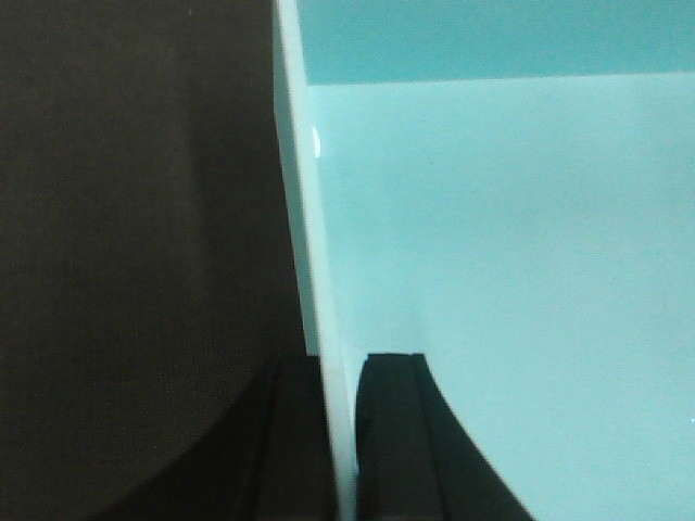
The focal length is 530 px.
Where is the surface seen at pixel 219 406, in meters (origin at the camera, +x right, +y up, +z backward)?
(-0.055, -0.080, -0.256)

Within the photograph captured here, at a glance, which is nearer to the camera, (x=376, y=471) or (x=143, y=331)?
(x=376, y=471)

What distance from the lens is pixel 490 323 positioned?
0.216m

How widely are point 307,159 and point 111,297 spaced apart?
19.4 centimetres

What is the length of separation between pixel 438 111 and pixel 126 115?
0.589 feet

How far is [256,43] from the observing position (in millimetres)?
346

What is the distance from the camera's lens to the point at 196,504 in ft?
0.219

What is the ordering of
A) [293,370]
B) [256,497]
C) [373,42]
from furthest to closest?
[373,42], [293,370], [256,497]

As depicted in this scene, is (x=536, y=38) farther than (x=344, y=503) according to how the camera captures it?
Yes

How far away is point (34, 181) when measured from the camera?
0.286 metres

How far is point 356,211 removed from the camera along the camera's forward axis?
9.00 inches

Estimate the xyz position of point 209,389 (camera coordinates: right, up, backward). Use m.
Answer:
(-0.060, -0.073, -0.259)

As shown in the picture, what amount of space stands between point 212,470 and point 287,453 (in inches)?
0.46

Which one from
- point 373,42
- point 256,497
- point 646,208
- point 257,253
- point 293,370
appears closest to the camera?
point 256,497

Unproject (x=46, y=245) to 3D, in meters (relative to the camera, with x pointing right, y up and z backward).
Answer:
(-0.146, -0.005, -0.275)

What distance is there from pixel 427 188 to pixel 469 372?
3.03 inches

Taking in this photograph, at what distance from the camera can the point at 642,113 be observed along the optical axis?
254mm

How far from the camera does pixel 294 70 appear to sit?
0.398ft

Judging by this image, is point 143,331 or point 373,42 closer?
point 373,42

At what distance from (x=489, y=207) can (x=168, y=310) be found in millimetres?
162

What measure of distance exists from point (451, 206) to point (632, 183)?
8.8cm

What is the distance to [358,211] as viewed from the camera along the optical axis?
228mm

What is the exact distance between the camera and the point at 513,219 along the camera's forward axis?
23.3 centimetres
